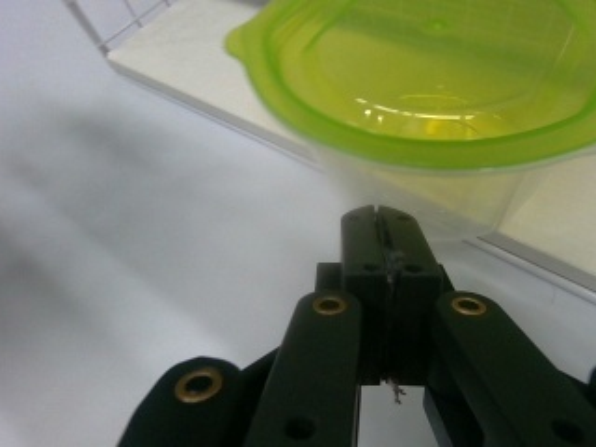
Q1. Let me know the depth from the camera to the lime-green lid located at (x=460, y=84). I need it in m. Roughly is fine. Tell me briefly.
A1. 0.17 m.

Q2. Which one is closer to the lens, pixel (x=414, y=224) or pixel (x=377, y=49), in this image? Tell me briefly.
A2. That's pixel (x=414, y=224).

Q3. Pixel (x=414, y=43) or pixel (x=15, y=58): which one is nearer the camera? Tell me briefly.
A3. Pixel (x=414, y=43), it seems.

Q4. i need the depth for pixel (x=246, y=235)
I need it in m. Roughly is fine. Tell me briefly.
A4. 0.18 m, roughly.

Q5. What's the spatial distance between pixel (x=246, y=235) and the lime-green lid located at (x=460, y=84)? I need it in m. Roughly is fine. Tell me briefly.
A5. Somewhere around 0.12 m.

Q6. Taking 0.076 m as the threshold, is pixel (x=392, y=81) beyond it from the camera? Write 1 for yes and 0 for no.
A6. 1

